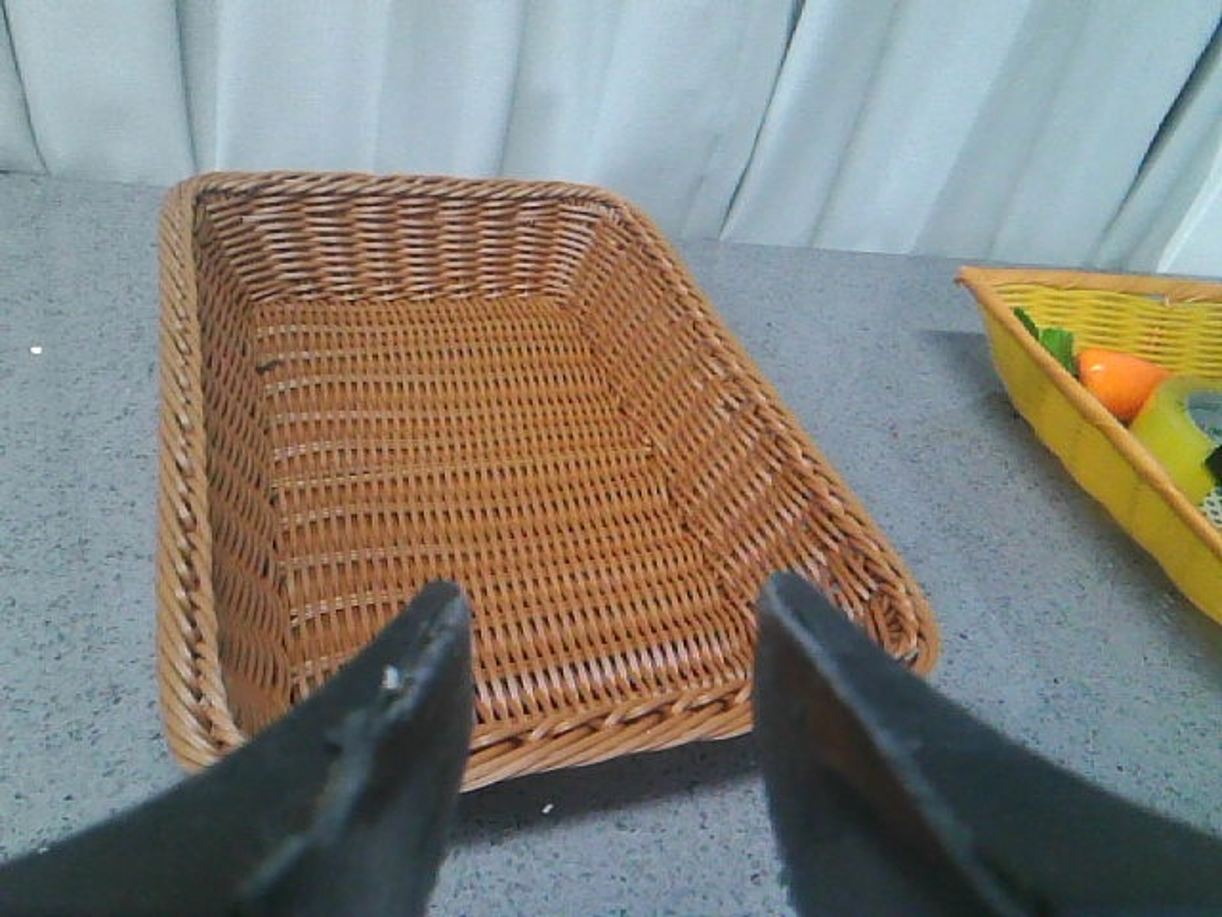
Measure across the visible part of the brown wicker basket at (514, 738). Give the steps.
Real span ≈ 23.9 cm
Opposite edges: (162, 478), (845, 486)
Apparent span = √((845 − 162)² + (486 − 478)²) = 683 px
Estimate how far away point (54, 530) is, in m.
0.348
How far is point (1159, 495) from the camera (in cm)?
44.2
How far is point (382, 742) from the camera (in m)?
0.074
